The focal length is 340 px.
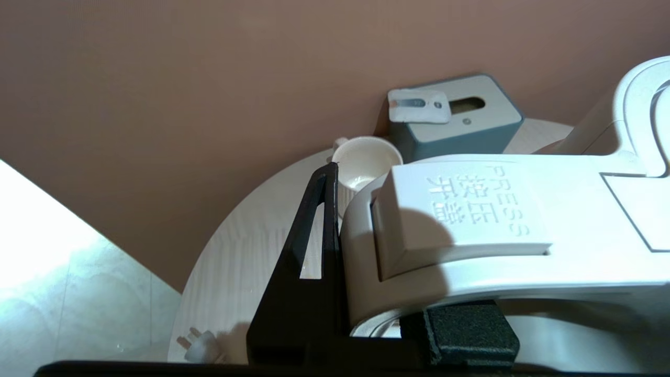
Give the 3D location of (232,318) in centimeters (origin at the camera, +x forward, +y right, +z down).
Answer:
(45.9, -14.0, 16.9)

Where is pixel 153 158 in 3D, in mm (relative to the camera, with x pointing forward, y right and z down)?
(493, -266, -50)

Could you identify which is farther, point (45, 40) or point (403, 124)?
point (403, 124)

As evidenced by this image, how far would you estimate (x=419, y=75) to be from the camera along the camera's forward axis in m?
0.514

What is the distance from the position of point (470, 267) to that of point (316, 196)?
62mm

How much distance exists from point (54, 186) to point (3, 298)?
1207 millimetres

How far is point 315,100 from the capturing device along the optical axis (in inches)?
19.45

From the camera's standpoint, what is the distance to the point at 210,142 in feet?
1.635

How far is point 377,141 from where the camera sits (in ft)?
1.528

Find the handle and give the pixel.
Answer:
(634,119)

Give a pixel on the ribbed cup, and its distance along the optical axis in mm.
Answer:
[364, 156], 480 mm

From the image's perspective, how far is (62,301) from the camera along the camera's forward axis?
1.243m

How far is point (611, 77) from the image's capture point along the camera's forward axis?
668 millimetres

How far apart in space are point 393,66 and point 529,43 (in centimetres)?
23.4

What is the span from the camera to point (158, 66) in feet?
1.265

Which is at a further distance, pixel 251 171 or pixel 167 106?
pixel 251 171

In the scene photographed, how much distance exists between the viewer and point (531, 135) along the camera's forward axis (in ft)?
2.098

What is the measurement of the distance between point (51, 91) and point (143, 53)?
11.1cm

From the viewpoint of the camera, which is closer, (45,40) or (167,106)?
(45,40)
